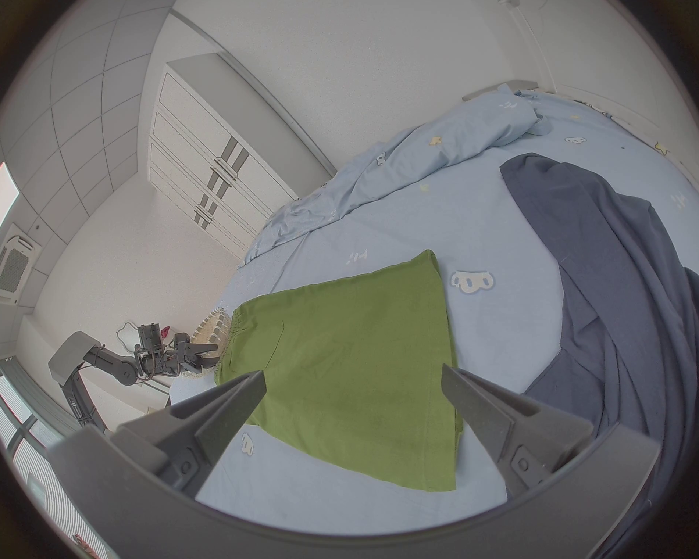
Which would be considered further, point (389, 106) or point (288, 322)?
point (389, 106)

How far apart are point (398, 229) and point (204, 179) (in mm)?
1840

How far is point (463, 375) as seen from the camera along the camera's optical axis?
7.3 centimetres

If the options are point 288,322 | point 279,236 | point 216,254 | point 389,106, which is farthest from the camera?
point 216,254

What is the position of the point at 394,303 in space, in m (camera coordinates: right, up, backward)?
(0.059, -0.031, -0.246)

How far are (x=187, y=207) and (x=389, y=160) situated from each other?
2.356 m

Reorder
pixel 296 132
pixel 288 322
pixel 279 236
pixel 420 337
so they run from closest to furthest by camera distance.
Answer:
1. pixel 420 337
2. pixel 288 322
3. pixel 279 236
4. pixel 296 132

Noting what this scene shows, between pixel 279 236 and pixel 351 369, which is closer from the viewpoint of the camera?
pixel 351 369

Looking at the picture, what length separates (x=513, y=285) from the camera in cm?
16.7

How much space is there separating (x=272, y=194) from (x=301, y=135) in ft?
1.918

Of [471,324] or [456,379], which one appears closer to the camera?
[456,379]

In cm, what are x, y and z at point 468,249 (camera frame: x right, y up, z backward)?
(16.1, 4.0, -23.1)

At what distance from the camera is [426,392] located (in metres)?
0.145

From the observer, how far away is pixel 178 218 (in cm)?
187.7

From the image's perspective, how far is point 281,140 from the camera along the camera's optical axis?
3.941ft

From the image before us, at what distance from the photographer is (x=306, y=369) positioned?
0.229 meters

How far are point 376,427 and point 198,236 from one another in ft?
9.358

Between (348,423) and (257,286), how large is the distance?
25.89 inches

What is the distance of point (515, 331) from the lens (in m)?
0.143

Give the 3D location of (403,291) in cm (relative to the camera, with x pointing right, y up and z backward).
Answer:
(7.2, -1.7, -24.9)

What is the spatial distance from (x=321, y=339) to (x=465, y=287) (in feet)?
0.668

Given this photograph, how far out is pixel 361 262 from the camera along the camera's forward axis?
366 mm

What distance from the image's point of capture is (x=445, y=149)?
368 mm
